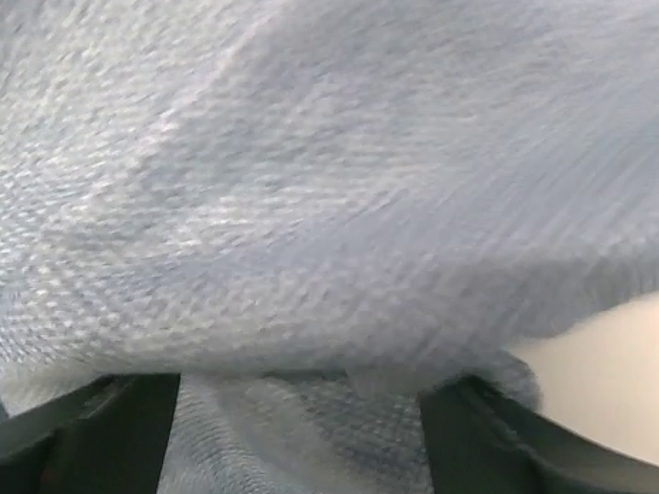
Would you say the fabric at column 298, row 178 is less than 2cm from the gripper's fingertips?
No
